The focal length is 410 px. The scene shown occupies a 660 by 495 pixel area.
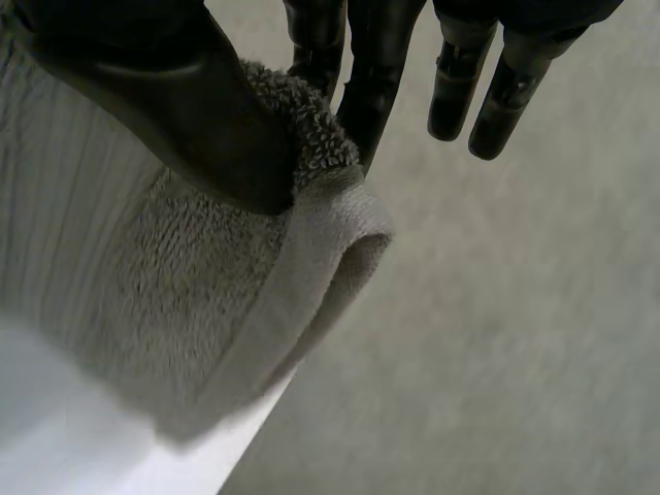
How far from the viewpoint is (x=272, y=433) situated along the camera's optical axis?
69.7 centimetres

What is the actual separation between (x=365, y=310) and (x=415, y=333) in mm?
82

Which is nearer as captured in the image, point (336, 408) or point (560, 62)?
point (560, 62)

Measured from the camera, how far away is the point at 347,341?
644 millimetres

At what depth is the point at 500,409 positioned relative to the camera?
23.68 inches

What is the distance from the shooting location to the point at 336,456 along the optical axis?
2.218 feet

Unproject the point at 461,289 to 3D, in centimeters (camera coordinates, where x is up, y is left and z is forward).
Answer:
(-6.6, -19.7, 59.3)

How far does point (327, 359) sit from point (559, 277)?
363mm

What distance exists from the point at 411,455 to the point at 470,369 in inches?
6.84

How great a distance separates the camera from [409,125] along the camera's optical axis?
0.578 metres

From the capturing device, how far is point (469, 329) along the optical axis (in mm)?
597

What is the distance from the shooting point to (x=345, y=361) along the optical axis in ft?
2.130

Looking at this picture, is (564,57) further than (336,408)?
No

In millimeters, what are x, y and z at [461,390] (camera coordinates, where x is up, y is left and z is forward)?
(-221, -204, 612)

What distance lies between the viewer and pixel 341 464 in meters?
0.676

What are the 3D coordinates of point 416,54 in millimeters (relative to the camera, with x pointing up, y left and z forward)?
(264, -125, 563)

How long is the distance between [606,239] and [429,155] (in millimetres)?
262

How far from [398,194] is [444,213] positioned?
0.072m

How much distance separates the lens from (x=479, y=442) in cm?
61.6

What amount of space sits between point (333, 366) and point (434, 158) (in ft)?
1.175

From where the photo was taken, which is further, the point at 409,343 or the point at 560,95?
the point at 409,343
